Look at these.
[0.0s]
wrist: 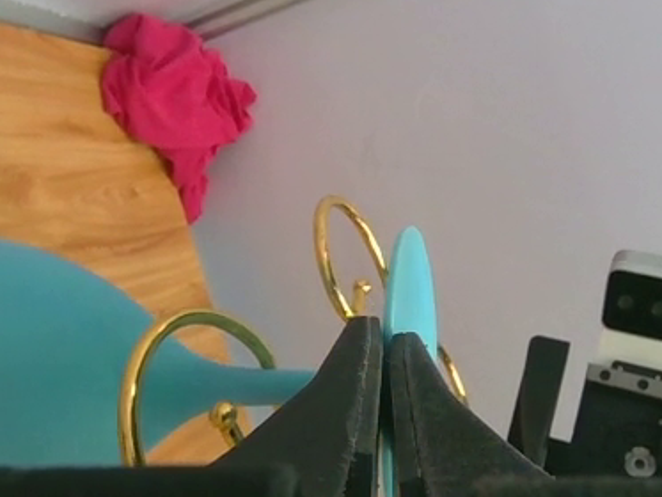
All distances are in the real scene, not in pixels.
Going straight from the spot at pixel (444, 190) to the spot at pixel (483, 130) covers 3.0 inches.
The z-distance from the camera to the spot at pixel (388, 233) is 33.5 inches.
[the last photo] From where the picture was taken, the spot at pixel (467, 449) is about 3.3 inches away.
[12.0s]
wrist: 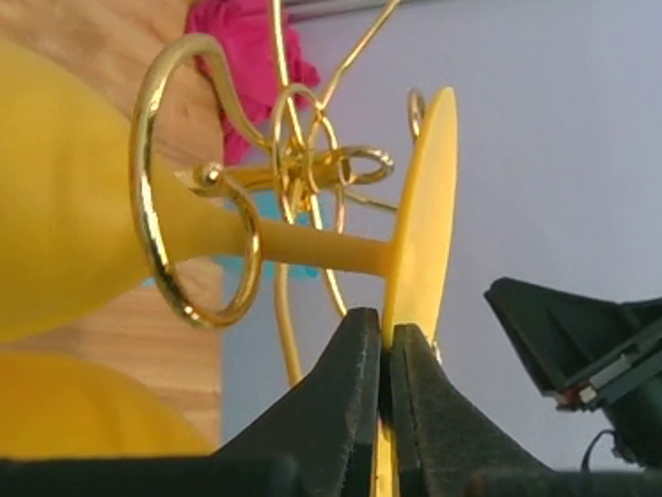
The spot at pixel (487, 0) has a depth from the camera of 34.8 inches.
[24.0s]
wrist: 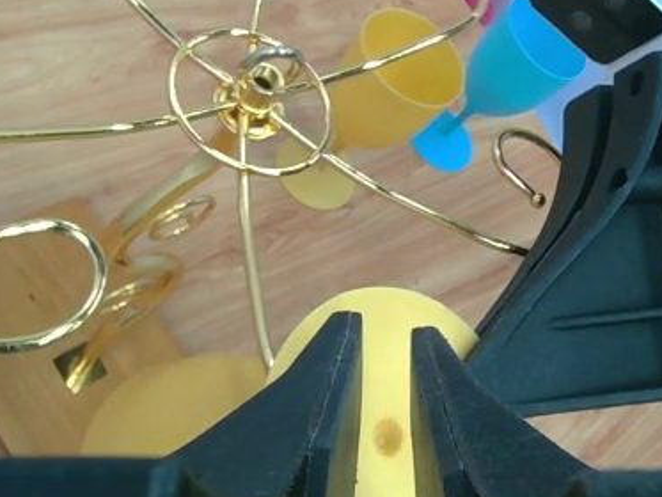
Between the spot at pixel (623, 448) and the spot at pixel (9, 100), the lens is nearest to the spot at pixel (9, 100).
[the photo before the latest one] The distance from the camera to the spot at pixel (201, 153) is 33.2 inches.
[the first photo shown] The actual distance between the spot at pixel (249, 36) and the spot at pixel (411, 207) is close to 10.5 inches.
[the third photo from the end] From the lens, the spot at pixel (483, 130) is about 31.7 inches away.
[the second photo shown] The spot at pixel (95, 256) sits 6.7 inches from the camera.
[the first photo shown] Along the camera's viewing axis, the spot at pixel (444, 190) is 32.5 inches out.
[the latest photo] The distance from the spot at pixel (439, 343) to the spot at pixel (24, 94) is 20.6 inches.
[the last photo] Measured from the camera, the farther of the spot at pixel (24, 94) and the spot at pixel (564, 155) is the spot at pixel (24, 94).
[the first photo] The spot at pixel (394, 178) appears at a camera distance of 33.2 inches.
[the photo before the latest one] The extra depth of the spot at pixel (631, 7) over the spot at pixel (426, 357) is 27.6 inches.
